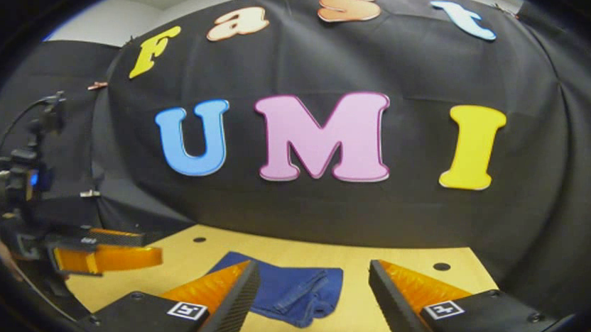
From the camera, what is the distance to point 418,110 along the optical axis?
19.88 inches

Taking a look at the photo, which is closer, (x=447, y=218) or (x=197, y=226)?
(x=447, y=218)

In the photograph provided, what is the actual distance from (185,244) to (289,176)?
1.721 feet

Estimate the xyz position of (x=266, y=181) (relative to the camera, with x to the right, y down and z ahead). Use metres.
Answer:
(-0.092, 0.053, 0.695)

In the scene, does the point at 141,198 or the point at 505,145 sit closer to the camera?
the point at 505,145

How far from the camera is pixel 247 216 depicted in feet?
2.557

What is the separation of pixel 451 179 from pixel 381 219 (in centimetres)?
25.1

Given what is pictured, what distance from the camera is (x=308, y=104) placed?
0.591 m

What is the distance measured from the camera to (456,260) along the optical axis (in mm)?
536

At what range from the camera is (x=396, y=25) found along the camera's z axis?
451mm

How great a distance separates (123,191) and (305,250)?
0.883 meters

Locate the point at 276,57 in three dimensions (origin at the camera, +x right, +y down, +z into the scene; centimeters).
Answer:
(-5.9, -35.5, 58.6)

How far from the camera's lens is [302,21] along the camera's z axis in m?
0.540

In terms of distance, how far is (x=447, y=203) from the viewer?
1.794ft

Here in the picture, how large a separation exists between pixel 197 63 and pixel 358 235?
0.863 meters

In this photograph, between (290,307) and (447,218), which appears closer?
(290,307)

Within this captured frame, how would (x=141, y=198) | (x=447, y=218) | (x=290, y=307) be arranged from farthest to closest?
1. (x=141, y=198)
2. (x=447, y=218)
3. (x=290, y=307)

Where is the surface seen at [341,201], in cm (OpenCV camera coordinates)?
(13.3, 11.6, 64.3)

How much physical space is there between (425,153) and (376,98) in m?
0.207

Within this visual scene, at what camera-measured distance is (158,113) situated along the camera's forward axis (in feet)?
2.446

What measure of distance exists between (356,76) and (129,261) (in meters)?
0.670

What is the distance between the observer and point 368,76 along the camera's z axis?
0.525 metres

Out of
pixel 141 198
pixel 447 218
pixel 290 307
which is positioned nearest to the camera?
pixel 290 307
